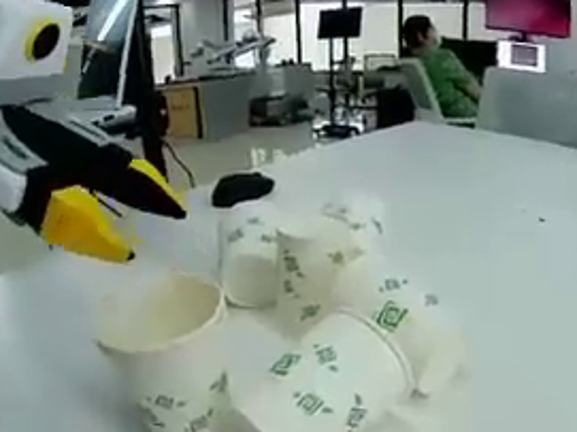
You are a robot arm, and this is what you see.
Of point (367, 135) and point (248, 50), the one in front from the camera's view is point (367, 135).
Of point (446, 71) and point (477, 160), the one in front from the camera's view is point (477, 160).
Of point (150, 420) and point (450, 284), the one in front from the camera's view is point (150, 420).
